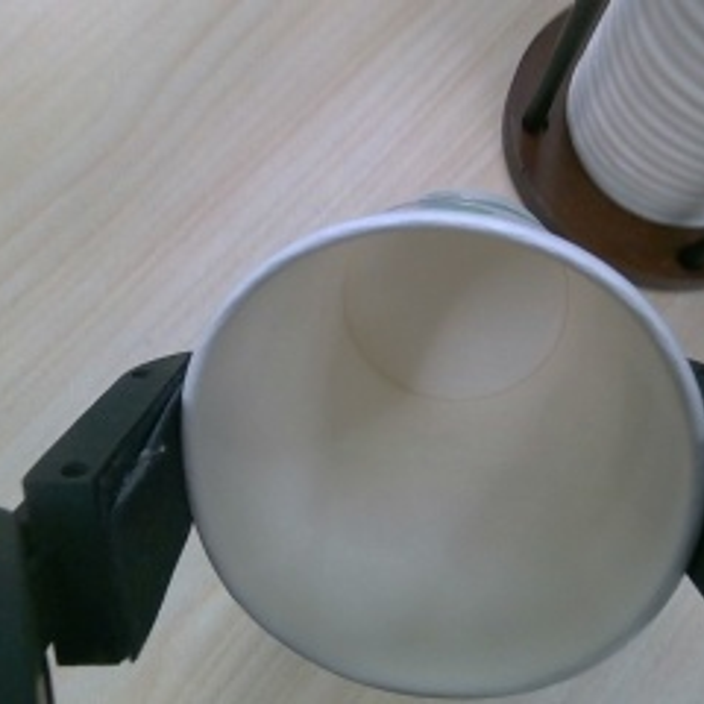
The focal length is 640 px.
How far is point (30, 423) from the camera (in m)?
0.193
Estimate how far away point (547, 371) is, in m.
0.114
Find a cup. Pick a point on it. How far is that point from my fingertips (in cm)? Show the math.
Where the fingertips would meet: at (409, 394), depth ≈ 11.4 cm
Cup: at (447, 432), depth ≈ 11.9 cm
Ahead = object depth - fingertip depth = 11.9 - 11.4 = 0.5 cm
Right of the fingertips ≈ 0.8 cm
Down from the fingertips ≈ 0.7 cm
Total distance = sqrt(ahead^2 + right^2 + down^2) = sqrt(0.5^2 + 0.8^2 + 0.7^2) = 1.2 cm
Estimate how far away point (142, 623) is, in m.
0.073
